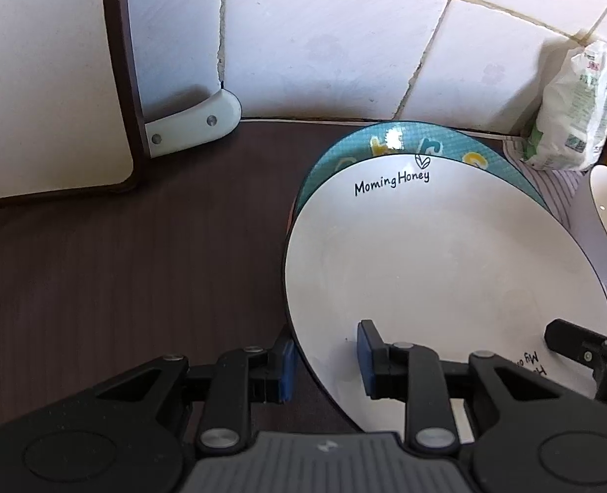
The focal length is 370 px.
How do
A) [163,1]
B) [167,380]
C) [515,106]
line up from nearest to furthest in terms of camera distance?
1. [167,380]
2. [163,1]
3. [515,106]

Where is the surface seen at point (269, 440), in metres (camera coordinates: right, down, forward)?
(-0.007, 0.036, 0.062)

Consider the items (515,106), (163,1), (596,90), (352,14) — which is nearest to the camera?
(163,1)

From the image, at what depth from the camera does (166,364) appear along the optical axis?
89mm

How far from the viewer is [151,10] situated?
18.1 cm

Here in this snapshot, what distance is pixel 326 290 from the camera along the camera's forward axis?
0.171 metres

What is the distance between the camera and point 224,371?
0.088 m

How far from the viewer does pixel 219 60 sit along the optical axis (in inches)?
9.10

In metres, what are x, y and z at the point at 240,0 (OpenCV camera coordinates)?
(-0.041, -0.152, 0.190)

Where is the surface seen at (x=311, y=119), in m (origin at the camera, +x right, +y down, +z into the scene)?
(0.006, -0.106, 0.295)

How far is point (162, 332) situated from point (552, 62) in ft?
1.224

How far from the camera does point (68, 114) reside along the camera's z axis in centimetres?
17.3

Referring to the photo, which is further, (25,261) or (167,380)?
(25,261)

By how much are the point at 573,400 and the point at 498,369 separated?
0.082 feet

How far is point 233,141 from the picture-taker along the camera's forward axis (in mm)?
260

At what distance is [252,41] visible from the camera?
0.725ft

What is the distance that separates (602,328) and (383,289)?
13.6 cm

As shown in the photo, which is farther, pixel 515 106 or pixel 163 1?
pixel 515 106

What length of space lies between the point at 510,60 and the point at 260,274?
266 mm

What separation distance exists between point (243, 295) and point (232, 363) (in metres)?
0.123

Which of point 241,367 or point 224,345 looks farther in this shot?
point 224,345

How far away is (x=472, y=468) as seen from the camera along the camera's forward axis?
0.165ft

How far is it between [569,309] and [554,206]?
0.154 metres
